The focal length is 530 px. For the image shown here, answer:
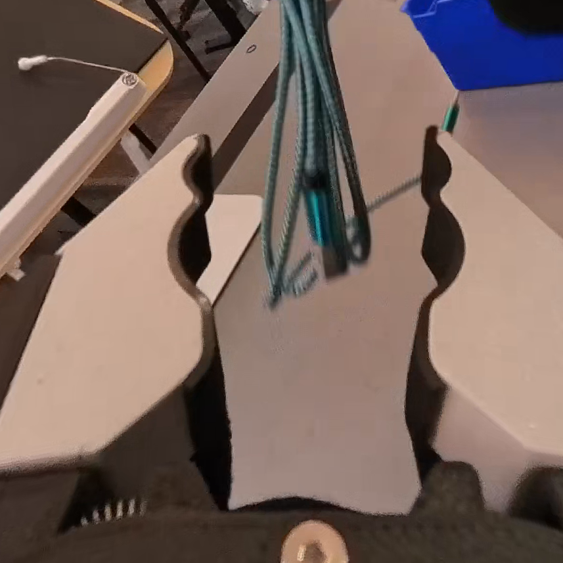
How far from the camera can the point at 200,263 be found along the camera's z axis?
0.11m

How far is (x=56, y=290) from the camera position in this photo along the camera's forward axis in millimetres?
88

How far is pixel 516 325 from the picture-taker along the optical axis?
7.8cm

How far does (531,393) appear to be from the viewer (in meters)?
0.07

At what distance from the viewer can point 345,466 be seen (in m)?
0.34

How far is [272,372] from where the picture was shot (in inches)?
16.24

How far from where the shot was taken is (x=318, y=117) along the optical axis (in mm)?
142

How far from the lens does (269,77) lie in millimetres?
698
